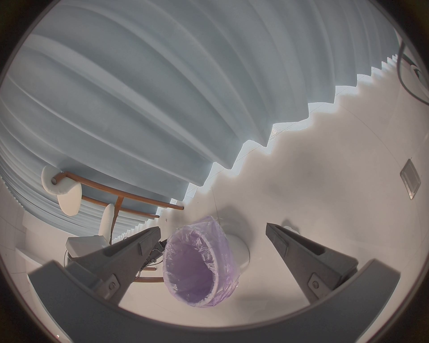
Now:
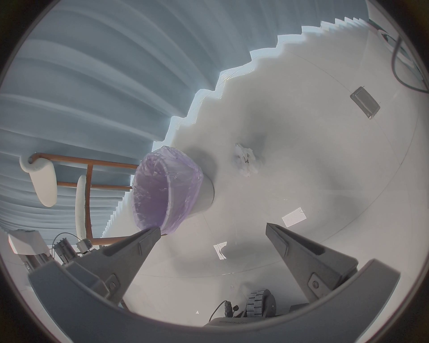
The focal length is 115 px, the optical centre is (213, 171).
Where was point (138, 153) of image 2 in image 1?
[171, 192]
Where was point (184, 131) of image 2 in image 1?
[225, 182]
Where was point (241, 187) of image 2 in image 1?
[279, 263]
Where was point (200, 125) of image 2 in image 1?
[244, 181]
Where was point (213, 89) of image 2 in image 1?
[264, 145]
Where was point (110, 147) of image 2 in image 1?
[144, 182]
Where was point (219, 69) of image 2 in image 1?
[273, 121]
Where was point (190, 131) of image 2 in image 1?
[231, 184]
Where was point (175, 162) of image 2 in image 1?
[224, 248]
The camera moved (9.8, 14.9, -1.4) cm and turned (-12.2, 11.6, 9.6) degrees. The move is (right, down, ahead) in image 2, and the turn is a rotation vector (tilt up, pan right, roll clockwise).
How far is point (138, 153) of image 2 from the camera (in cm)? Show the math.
In image 1: (171, 192)
Lens distortion: too large to triangulate
Depth by eye ≈ 63.8 cm
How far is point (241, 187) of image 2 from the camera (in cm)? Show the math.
In image 1: (279, 263)
Lens distortion: too large to triangulate
Depth by eye ≈ 41.5 cm
